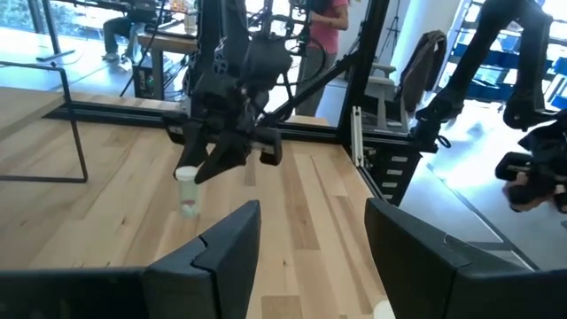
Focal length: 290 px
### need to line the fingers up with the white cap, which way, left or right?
left

